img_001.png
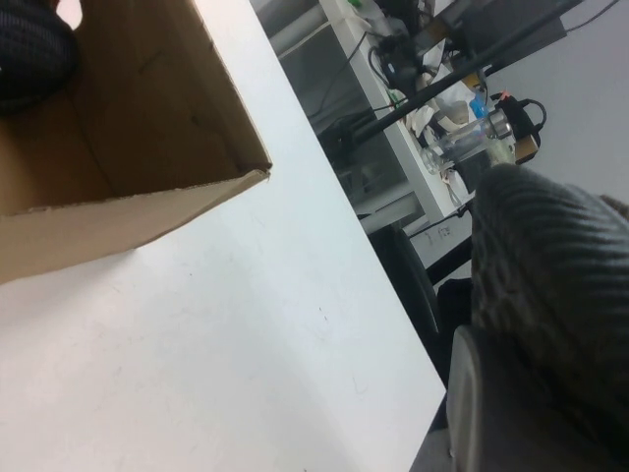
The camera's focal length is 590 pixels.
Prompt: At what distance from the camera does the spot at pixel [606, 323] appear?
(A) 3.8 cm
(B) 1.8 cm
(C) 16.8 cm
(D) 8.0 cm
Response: D

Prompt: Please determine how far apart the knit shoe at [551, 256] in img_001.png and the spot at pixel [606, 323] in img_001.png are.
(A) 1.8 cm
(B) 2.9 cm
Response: A

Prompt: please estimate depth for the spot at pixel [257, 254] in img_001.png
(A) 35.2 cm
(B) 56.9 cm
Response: B

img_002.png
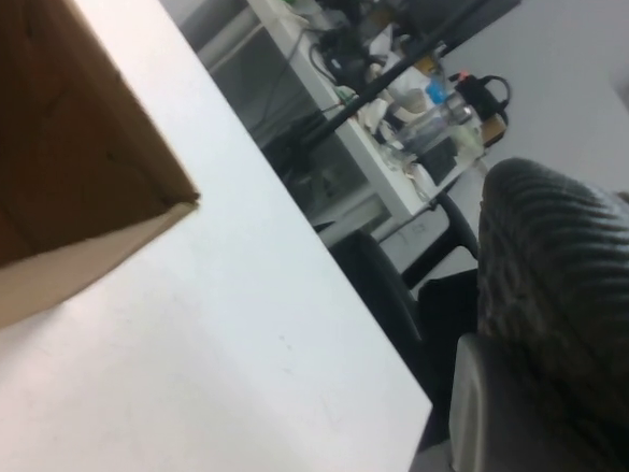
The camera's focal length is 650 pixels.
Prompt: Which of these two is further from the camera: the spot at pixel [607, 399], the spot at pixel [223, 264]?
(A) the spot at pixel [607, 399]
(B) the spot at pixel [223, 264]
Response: B

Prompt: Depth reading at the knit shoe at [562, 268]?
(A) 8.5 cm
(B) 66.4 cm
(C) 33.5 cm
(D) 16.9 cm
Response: A

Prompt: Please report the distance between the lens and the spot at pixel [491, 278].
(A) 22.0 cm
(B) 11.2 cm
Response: B

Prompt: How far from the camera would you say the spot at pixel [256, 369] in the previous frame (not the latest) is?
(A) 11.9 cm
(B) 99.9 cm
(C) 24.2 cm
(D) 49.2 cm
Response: D

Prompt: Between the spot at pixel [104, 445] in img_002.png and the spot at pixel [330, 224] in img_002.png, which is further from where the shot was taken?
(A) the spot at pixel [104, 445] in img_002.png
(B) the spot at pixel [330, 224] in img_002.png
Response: B

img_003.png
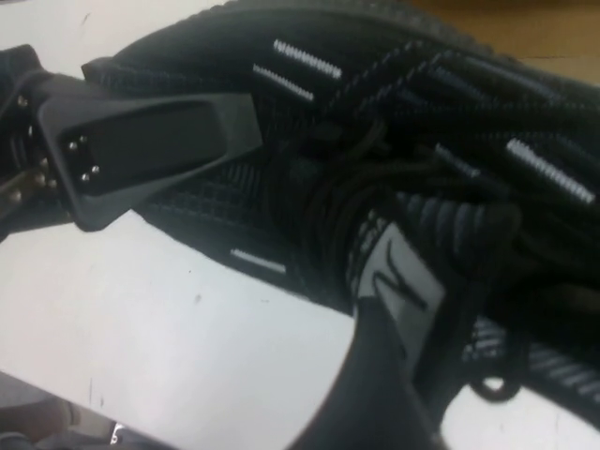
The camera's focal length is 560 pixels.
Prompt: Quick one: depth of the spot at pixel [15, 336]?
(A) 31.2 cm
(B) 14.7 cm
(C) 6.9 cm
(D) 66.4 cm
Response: D

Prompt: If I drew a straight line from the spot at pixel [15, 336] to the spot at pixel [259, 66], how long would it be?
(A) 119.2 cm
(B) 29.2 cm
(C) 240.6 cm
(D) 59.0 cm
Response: D

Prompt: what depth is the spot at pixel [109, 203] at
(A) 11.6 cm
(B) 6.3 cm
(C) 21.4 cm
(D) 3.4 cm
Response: C

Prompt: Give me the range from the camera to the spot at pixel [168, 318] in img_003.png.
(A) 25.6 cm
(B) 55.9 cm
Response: B

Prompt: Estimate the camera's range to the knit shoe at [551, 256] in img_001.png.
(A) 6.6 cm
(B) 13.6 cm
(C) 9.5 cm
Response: C

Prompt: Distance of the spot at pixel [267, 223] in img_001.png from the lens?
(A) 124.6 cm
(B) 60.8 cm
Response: B

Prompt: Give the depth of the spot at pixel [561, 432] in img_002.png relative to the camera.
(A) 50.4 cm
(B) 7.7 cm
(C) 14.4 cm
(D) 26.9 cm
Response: B

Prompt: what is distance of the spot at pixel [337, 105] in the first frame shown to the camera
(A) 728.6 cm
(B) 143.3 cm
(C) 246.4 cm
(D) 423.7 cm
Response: B

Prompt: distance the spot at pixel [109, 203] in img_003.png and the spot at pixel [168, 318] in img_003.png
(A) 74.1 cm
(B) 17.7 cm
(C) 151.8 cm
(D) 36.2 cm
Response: D

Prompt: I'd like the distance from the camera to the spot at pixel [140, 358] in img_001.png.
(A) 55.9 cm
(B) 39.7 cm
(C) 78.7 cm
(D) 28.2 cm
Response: B

